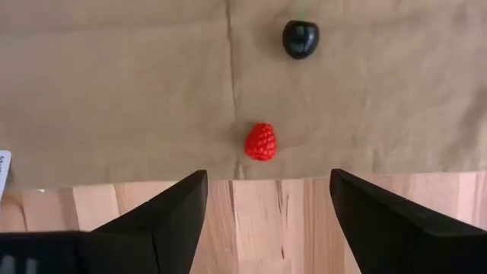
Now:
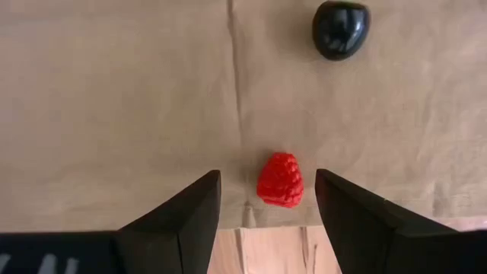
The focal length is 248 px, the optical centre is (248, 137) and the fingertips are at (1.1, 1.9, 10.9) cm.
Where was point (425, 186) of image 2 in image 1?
[366, 151]
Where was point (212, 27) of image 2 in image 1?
[215, 36]
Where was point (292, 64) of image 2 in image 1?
[269, 62]
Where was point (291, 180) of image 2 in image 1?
[269, 142]
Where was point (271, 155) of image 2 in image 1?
[255, 125]
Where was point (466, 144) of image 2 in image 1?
[393, 121]
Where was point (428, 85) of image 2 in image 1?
[365, 77]
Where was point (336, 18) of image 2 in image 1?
[297, 32]
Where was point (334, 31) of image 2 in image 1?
[296, 40]
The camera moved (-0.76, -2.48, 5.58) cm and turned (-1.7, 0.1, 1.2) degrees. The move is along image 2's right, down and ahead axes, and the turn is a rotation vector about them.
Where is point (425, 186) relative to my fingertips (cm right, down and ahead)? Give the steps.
Same point in image 1: (366, 151)
Lens distortion: small
Corrected for the turn = (366, 151) rotated by (1.7, -0.1, -1.2) degrees = (366, 141)
Shift in x = 366 − 425 = -59 px
Pixels from centre = 366 − 248 = 118 px
Depth = (focal length × move right − pixels from centre × move ahead) ÷ shift = (248 × (-0.76) − 118 × 5.58) ÷ (-59) = (-188.48 − 658.44) ÷ (-59) = -846.92 ÷ (-59) = 14.4 cm
Right of the camera ≈ 10.5 cm
Down from the camera ≈ 2.9 cm
Offset = (right, down, depth) − fingertips = (10.5, 2.9, 14.4) − (1.1, 1.9, 10.9) = (9.4, 1.0, 3.5) cm
If I closed now, would that point be between the fingertips? no
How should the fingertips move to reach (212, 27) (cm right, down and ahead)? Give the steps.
Same point in image 1: (215, 36)
Lens distortion: small
Corrected for the turn = (215, 36) rotated by (1.7, -0.1, -1.2) degrees = (212, 28)
Shift in y = 28 − 27 = 1 px, too small to triangulate
Depth by eye ≈ 12.2 cm
Right of the camera = (x − centre x) × depth ÷ focal length = (212 − 248) × 12.2 ÷ 248 = -1.8 cm
Down from the camera = (y − centre y) × depth ÷ focal length = (27 − 137) × 12.2 ÷ 248 = -5.4 cm
Offset = (right, down, depth) − fingertips = (-1.8, -5.4, 12.2) − (1.1, 1.9, 10.9) = (-2.9, -7.3, 1.3) cm
If I closed now, would that point be between the fingertips? no
